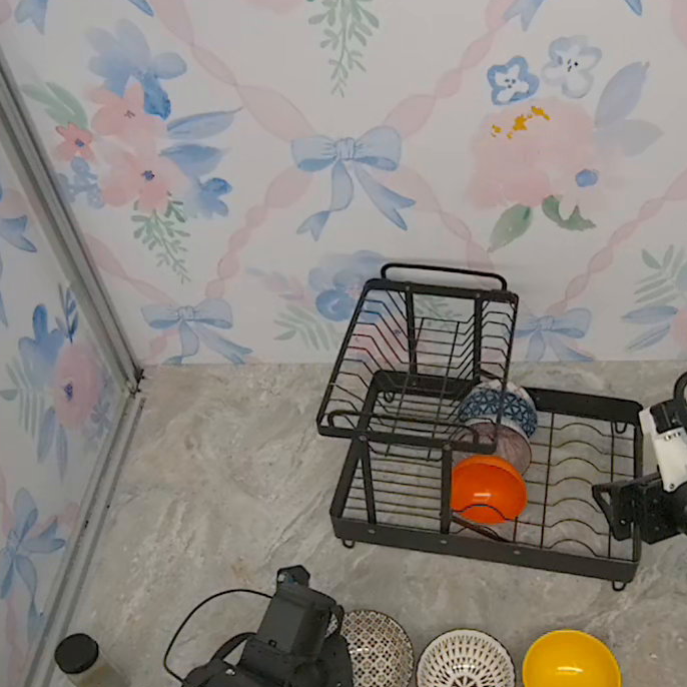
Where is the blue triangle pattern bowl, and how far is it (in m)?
(501, 402), 1.125 m
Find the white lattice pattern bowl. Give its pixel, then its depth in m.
(466, 676), 0.894 m
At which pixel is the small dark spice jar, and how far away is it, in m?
(78, 654), 0.818 m
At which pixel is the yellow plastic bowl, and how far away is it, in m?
(571, 677), 0.869 m
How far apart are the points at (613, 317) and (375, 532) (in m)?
0.529
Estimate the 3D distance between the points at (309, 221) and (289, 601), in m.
0.593
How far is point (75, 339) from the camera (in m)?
1.109
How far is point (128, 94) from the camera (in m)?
0.917
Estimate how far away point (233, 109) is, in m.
0.937
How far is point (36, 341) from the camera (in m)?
1.009
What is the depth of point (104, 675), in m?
0.840
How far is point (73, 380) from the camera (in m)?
1.102
